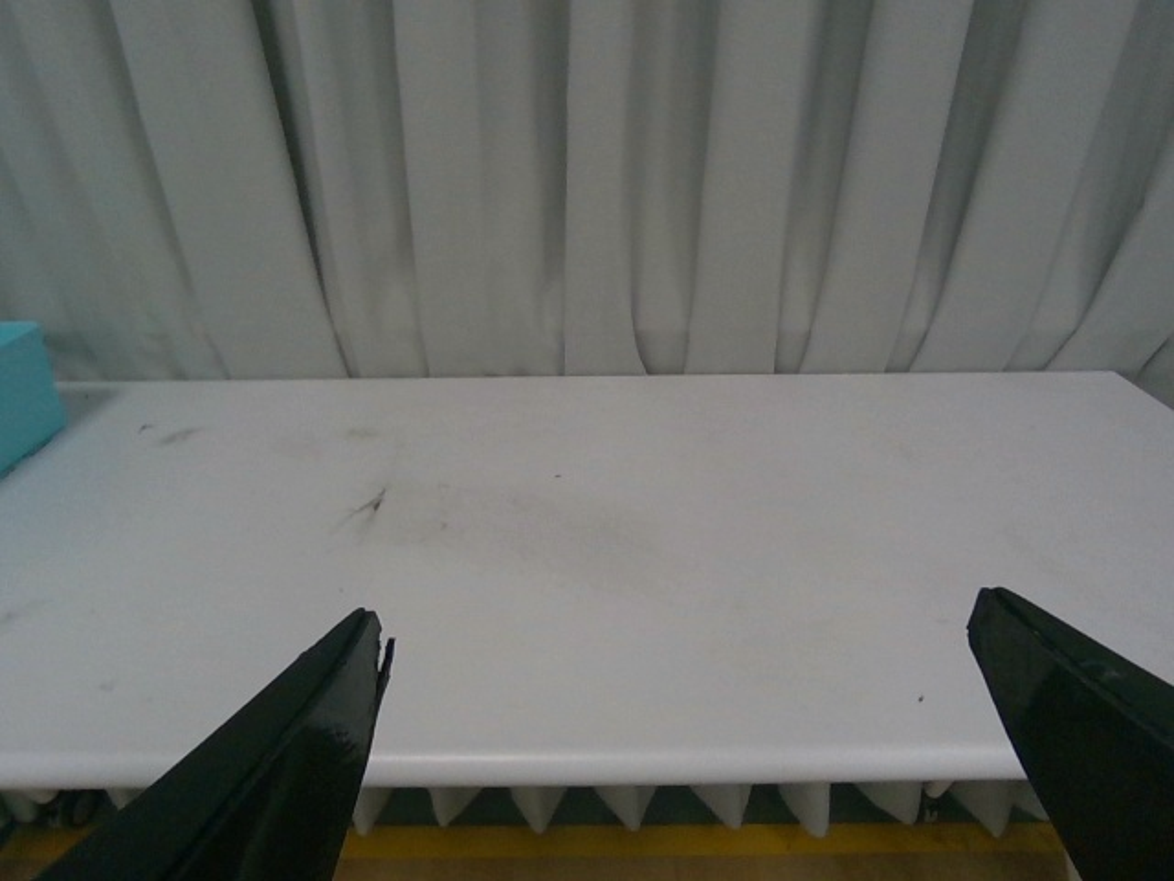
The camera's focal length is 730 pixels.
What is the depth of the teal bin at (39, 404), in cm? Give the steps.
Actual span ≈ 11.0 cm
Edge pixels: (33, 323), (33, 452)
Span in the image = 452 - 323 = 129 px
Distance from the camera = focal length * actual span / span in the image = 730 * 11.0 / 129 = 62.2 cm
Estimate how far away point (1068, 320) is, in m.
0.699
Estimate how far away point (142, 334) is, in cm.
68.8
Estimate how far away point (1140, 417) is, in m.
0.708
